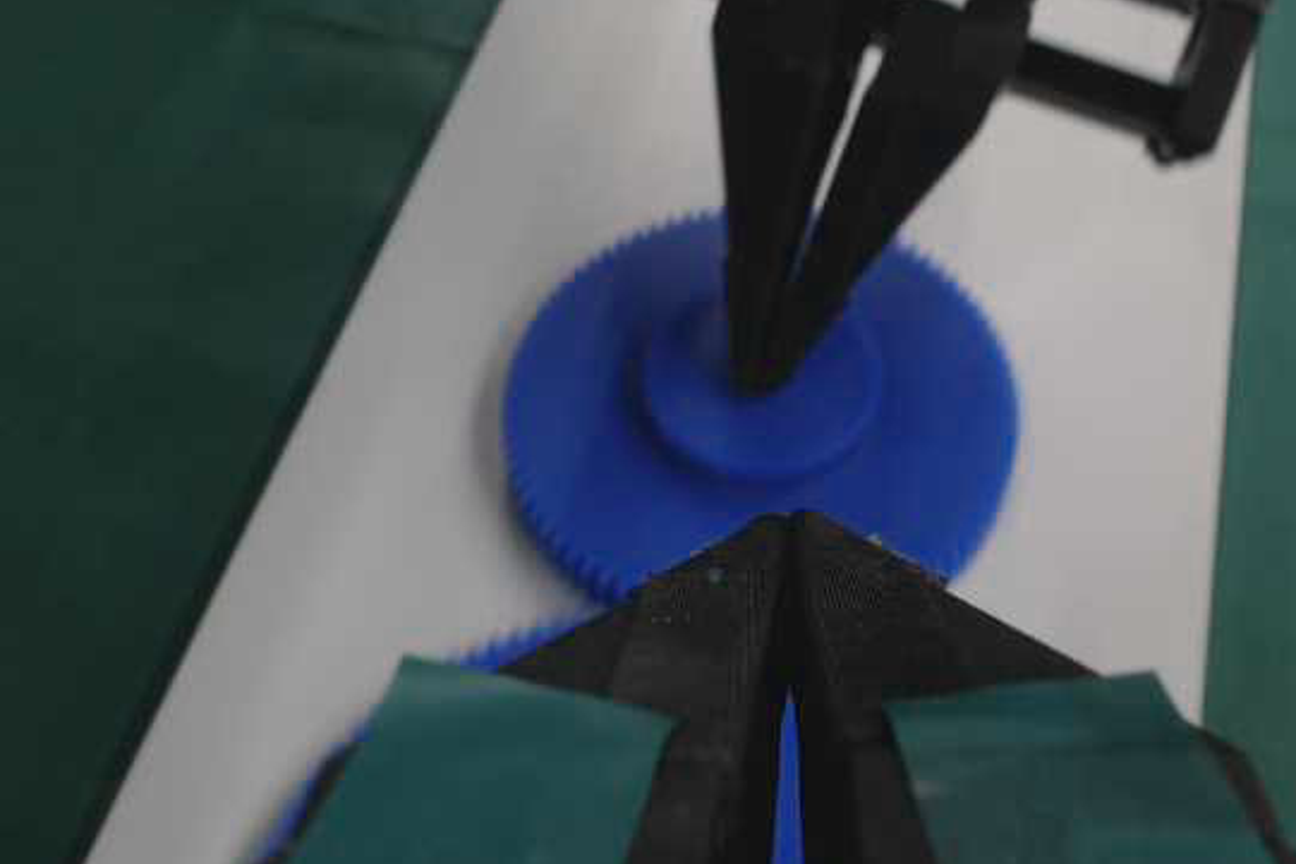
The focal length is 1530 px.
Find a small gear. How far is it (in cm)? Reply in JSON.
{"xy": [959, 417], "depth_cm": 36.0}
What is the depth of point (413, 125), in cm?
43.6
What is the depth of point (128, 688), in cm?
34.5
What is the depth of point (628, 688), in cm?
9.9
